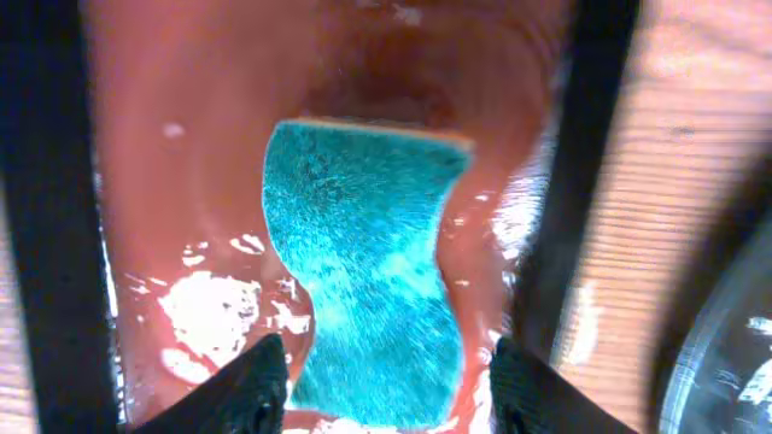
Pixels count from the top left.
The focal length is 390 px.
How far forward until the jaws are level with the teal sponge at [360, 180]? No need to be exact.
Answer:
About 2 in, forward only.
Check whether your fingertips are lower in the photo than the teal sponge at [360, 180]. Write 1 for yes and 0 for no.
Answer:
1.
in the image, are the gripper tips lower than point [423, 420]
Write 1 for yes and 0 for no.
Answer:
0.
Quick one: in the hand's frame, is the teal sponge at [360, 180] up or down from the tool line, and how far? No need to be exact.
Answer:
It's 1 in up.
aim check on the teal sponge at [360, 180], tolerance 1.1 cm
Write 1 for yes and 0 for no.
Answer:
0
